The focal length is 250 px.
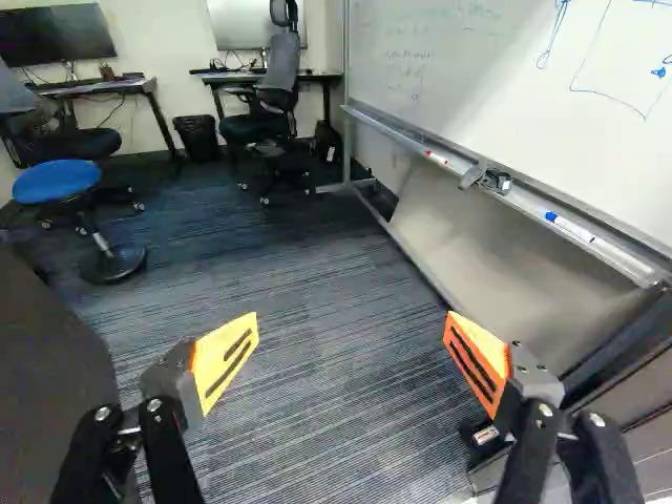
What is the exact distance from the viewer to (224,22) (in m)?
2.124

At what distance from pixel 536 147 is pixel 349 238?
3.764ft

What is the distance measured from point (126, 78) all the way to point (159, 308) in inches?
89.31

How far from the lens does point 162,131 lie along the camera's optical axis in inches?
96.02

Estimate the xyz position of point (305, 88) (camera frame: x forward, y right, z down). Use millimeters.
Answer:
(2758, -448, -1922)

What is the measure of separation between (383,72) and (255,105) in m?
1.224

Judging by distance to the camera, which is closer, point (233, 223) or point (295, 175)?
point (233, 223)

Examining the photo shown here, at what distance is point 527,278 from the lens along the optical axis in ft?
2.943

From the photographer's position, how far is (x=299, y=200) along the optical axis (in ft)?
6.765

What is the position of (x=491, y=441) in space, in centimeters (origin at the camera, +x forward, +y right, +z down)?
(77.2, 45.8, 56.0)

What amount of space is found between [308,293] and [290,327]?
0.213m

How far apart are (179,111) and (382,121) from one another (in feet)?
7.649

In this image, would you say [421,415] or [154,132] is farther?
[154,132]

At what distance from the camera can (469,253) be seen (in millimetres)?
1134

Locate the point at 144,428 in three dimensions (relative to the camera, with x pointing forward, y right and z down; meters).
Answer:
(0.095, -0.078, 0.064)

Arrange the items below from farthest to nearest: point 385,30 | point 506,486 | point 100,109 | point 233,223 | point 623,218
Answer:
point 100,109, point 233,223, point 385,30, point 623,218, point 506,486

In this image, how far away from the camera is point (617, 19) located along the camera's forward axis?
43.7cm

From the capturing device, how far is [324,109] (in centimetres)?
289.7

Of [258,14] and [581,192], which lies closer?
[581,192]

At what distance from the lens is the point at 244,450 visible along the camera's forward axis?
2.670 feet

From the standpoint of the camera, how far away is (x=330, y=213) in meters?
1.912

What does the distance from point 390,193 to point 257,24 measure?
6.445 feet

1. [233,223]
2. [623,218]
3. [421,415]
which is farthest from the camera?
[233,223]
